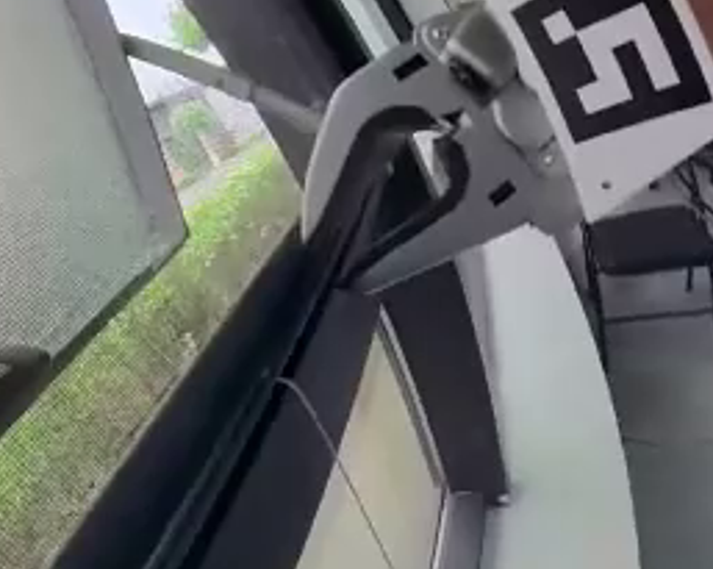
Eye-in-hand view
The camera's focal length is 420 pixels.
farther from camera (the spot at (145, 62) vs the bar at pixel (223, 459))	The spot at (145, 62)
